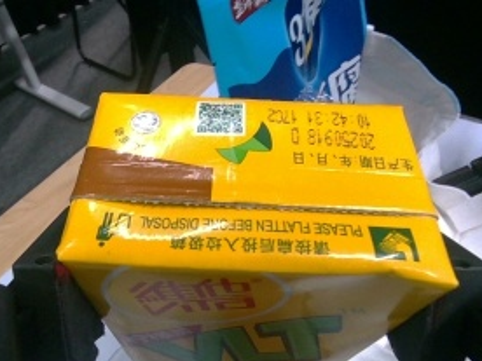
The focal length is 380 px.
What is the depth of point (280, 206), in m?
0.07
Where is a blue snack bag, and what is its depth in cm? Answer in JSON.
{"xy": [285, 44], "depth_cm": 20.3}
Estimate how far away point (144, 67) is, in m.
1.53
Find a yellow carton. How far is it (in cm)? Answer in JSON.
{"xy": [252, 253], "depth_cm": 6.6}
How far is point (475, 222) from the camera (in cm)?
31.4
